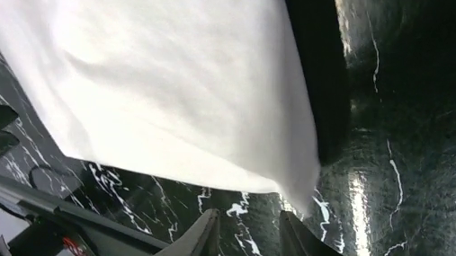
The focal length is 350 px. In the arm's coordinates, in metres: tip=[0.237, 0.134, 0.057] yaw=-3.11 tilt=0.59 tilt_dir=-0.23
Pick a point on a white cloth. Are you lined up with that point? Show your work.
White cloth: at (154, 59)
Going straight down, the gripper lands at: (273, 187)
Error right in the image: about -0.049 m
Error up in the image: about 0.055 m
Image right, in the arm's axes = (cos(yaw), sin(yaw)) = (cos(-3.11), sin(-3.11)) = (-1.000, -0.032)
Image up, in the arm's axes = (-sin(yaw), cos(yaw)) = (0.032, -1.000)
Move = error right * image right + error up * image up = -0.049 * (-1.000, -0.032) + 0.055 * (0.032, -1.000) = (0.051, -0.053) m
New position = tip + move = (0.237, 0.134) + (0.051, -0.053) = (0.288, 0.081) m
Length of the move = sqrt(0.051^2 + (-0.053)^2) = 0.074 m
Lined up (within 0.02 m)? 0.074 >= 0.02, so no
